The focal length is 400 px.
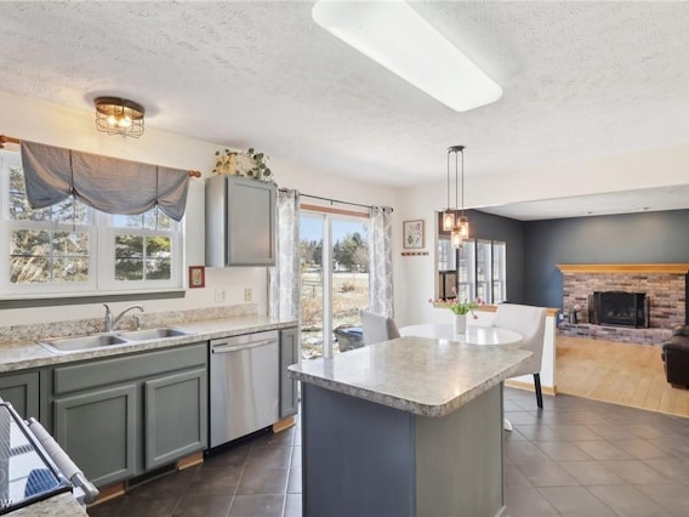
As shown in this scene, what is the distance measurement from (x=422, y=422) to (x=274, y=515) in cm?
127

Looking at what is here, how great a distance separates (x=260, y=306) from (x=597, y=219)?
276 inches

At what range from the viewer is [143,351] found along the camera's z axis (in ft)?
7.78

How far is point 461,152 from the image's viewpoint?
147 inches

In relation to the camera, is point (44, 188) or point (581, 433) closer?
point (44, 188)

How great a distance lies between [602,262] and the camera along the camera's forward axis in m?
7.75

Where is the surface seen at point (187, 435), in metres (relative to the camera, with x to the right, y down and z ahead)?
(-1.02, 1.14, 2.59)

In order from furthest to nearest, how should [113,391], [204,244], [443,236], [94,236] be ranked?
[443,236], [204,244], [94,236], [113,391]

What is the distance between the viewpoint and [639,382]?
464cm

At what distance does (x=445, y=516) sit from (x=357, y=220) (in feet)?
12.3

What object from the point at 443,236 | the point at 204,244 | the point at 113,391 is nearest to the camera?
the point at 113,391

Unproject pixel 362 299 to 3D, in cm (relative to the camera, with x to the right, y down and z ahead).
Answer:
(22, 51, 507)

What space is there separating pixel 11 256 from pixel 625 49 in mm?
3553

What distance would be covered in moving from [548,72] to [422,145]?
4.48 feet

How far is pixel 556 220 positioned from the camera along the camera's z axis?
8.31 m

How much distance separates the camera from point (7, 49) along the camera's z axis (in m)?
1.89

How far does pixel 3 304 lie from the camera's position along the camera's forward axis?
2313 millimetres

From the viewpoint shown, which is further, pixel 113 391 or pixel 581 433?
pixel 581 433

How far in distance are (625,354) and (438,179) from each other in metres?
4.14

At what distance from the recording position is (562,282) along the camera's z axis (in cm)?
822

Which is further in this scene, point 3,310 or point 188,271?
point 188,271

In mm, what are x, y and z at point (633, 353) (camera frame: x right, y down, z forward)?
(4420, 1458, 6318)

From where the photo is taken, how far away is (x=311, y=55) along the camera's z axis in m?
2.00
